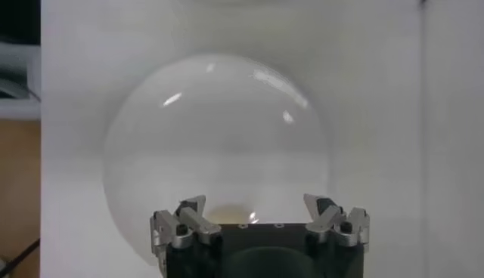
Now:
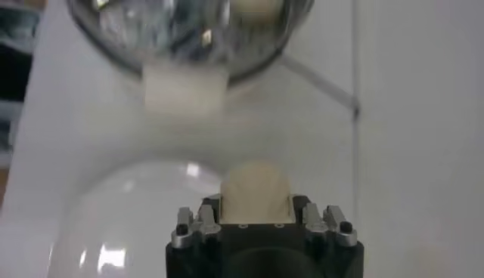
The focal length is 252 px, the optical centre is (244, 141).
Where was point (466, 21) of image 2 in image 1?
out of view
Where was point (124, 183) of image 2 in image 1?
[169, 86]
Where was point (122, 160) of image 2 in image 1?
[163, 62]
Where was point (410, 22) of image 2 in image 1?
out of view
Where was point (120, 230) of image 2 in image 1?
[171, 137]
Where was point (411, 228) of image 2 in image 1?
out of view
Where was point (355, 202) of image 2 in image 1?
[426, 101]
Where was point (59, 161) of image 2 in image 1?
[93, 65]
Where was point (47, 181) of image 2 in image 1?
[84, 88]
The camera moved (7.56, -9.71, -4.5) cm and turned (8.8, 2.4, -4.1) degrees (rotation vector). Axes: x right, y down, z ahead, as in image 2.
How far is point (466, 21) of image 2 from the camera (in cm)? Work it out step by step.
In image 1: out of view, so can't triangulate
Estimated depth ≈ 60.4 cm
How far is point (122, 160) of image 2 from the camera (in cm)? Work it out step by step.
In image 1: (163, 62)
Lens distortion: small
With the camera's turn undone = (163, 62) rotated by (-8.8, -2.4, 4.1) degrees = (159, 96)
Shift in y = 96 - 160 = -64 px
Pixels from centre = 96 - 141 = -45 px
Depth = (focal length * move down - pixels from centre * move ahead) / shift = (252 * (-9.71) - (-45) * (-4.5)) / (-64) = (-2446.92 - 202.5) / (-64) = -2649.42 / (-64) = 41.4 cm
